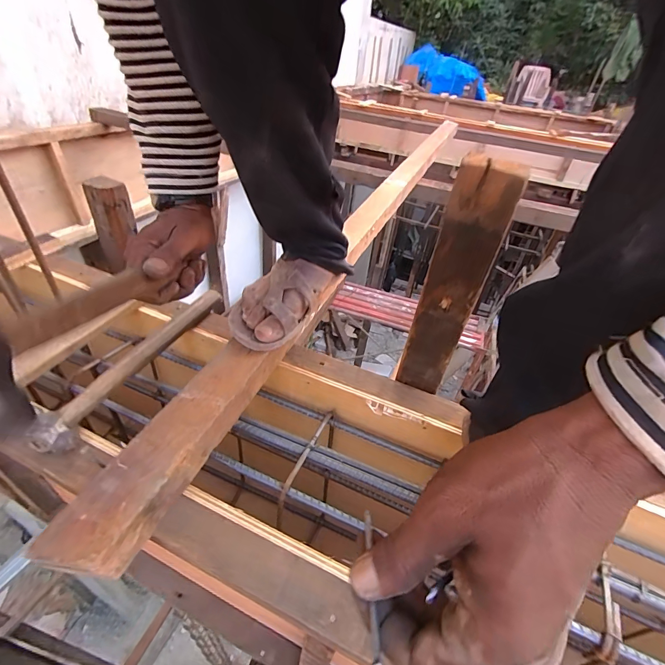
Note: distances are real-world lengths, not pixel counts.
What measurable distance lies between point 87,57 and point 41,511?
188.3 centimetres

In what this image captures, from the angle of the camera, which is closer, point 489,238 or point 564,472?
point 564,472

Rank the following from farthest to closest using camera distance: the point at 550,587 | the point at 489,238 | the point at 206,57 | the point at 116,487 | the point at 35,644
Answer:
1. the point at 35,644
2. the point at 489,238
3. the point at 116,487
4. the point at 206,57
5. the point at 550,587

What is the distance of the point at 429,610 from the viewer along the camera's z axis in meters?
0.173

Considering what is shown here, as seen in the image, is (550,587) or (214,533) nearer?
(550,587)

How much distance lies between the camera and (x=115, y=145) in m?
1.602

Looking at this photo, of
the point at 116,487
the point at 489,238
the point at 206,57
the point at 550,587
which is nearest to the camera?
the point at 550,587

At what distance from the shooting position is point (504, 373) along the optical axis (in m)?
0.367

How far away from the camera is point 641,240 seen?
0.187 m

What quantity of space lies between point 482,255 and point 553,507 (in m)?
0.303

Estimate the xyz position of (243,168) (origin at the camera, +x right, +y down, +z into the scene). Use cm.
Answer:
(-8.2, -15.1, 32.2)

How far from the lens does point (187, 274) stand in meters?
0.372

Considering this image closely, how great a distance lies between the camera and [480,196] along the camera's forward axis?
355mm

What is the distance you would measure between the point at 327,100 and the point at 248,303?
275mm

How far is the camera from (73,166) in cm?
141.3

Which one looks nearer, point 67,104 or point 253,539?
point 253,539

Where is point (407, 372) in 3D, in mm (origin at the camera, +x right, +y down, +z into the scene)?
(114, 61, 534)

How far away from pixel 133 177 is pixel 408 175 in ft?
4.235

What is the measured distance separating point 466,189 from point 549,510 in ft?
1.030

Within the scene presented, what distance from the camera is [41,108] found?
1.471 meters

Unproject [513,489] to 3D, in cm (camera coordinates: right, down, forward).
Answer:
(7.4, 6.4, 14.3)

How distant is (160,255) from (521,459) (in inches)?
12.44

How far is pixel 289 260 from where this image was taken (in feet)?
1.663
